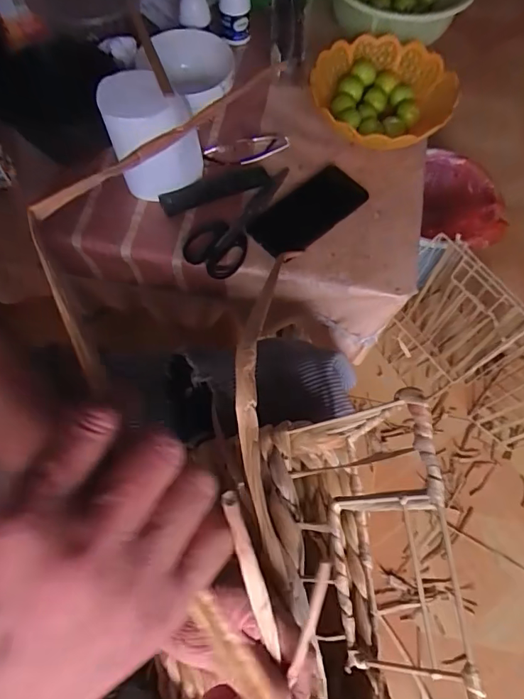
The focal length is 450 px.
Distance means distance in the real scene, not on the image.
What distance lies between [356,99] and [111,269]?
16.91 inches

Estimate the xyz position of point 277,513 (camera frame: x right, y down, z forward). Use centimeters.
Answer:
(1.1, 12.1, 33.1)

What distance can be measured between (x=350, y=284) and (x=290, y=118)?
275mm

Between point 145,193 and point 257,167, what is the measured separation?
0.16m

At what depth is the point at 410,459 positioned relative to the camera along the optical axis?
90.9 cm

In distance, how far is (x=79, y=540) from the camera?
0.514 feet

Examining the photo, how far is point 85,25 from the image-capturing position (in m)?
0.62

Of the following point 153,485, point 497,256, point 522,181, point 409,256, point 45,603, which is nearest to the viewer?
point 45,603

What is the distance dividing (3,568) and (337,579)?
0.20 metres

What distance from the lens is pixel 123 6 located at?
63.1 centimetres

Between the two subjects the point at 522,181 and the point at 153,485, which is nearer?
the point at 153,485

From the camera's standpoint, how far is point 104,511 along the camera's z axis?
164mm

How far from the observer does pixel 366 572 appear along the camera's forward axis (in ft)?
1.29

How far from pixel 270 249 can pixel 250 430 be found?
0.30 meters

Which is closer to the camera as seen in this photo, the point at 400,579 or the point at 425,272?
the point at 400,579

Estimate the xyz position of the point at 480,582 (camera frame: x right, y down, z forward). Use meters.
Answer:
(0.395, 0.422, 0.812)

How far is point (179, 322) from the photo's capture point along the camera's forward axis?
76.1cm

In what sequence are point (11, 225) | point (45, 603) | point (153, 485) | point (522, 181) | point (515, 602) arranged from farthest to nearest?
1. point (522, 181)
2. point (515, 602)
3. point (11, 225)
4. point (153, 485)
5. point (45, 603)

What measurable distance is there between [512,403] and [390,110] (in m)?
0.57

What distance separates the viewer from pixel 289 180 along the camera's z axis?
0.62m

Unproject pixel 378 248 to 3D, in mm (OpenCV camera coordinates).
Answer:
(151, -131, 581)

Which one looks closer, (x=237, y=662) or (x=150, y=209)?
(x=237, y=662)

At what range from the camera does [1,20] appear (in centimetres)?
65.5
